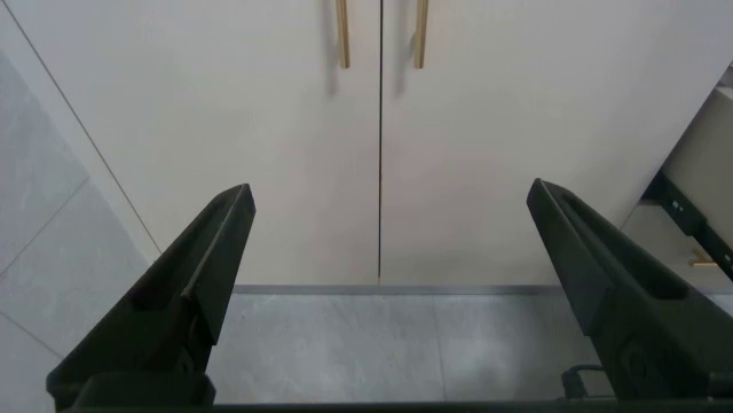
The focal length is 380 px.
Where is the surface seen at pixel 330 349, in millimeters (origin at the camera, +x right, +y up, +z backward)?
(-62, -267, -718)

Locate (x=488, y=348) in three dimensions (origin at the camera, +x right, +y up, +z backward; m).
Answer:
(0.245, -0.265, -0.715)

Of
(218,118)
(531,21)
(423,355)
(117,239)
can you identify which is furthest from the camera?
(423,355)

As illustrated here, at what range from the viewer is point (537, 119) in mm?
451

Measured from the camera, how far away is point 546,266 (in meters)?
0.654

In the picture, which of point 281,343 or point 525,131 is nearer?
point 525,131

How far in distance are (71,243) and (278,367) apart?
1.297 feet

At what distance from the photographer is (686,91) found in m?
0.423

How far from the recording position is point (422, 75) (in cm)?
41.3

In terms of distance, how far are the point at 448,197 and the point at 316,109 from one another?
228mm

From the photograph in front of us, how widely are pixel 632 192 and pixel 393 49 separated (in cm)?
41.1

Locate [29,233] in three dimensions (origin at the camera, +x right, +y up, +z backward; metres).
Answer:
(-0.397, -0.027, -0.440)

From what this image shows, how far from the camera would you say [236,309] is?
30.92 inches

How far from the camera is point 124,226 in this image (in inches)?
23.51

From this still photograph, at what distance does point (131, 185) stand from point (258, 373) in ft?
1.305

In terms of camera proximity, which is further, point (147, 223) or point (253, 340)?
point (253, 340)

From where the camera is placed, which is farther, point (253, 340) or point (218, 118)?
point (253, 340)

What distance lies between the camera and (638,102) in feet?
1.421

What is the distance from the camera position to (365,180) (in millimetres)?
521

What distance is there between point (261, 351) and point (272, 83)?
519mm

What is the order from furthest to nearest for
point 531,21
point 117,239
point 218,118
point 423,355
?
1. point 423,355
2. point 117,239
3. point 218,118
4. point 531,21

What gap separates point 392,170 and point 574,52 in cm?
24.8

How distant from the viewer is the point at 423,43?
367mm
